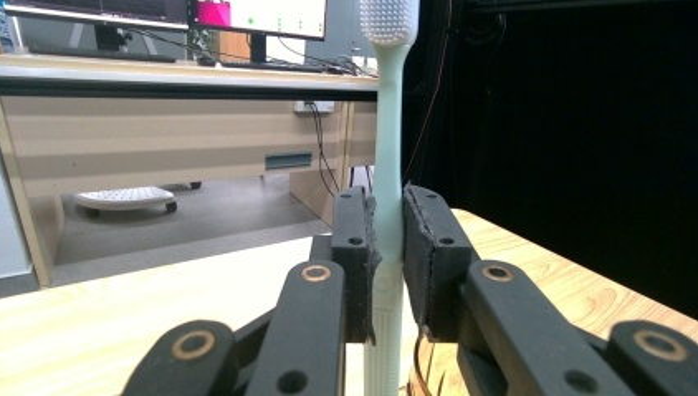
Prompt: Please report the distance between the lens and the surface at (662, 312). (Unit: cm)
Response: Somewhere near 35.8 centimeters.

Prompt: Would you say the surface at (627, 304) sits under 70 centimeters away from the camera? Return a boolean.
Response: True

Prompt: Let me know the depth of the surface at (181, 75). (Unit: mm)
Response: 1058 millimeters.

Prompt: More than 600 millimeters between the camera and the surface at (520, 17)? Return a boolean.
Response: True

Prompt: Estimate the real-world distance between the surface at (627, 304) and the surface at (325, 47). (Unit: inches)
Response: Just about 74.9 inches.

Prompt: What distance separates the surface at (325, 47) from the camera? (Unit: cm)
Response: Around 196.8 centimeters.

